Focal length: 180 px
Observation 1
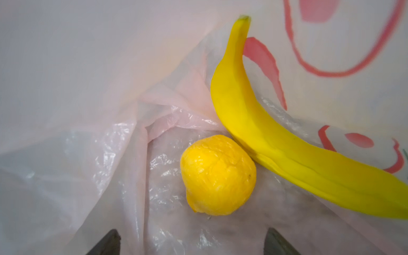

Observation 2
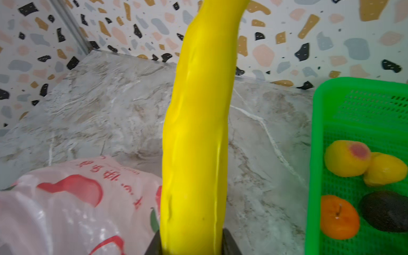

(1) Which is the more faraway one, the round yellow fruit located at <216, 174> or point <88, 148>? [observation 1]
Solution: point <88, 148>
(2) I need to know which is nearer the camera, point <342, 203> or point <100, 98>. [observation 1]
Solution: The closer one is point <342, 203>.
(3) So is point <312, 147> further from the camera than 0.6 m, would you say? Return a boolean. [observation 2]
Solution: False
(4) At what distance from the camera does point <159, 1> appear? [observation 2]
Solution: I'd say 0.491 m.
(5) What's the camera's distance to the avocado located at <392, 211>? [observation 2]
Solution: Approximately 0.272 m.
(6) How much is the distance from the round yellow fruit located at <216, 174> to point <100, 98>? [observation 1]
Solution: I get 0.169 m.
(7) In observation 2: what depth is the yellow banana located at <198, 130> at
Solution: Depth: 0.074 m.
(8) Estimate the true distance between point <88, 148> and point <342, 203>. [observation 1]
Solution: Looks like 0.226 m.
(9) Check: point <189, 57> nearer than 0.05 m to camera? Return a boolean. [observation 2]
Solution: False
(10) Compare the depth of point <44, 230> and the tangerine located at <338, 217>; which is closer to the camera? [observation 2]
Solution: Looks like point <44, 230>.
